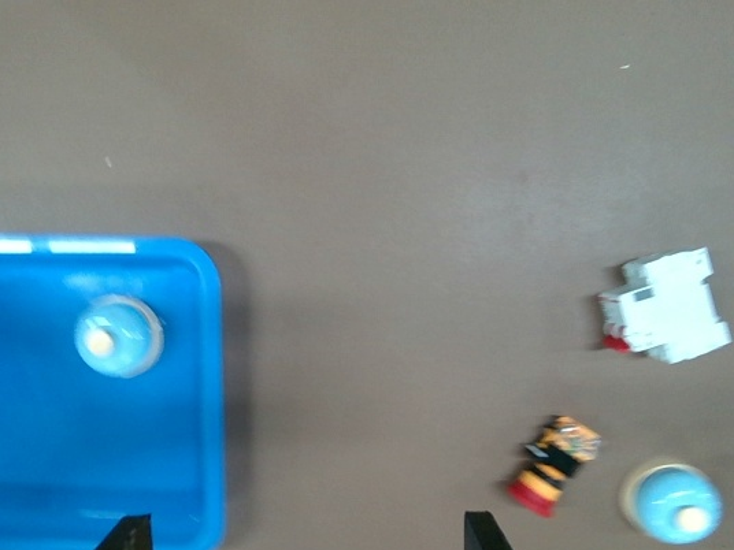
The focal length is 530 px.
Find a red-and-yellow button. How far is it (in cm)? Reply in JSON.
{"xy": [558, 464], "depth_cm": 40.6}
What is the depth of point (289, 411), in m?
0.44
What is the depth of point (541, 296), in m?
0.42
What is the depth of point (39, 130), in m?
0.42
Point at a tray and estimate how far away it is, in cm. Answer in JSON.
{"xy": [210, 412], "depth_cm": 41.3}
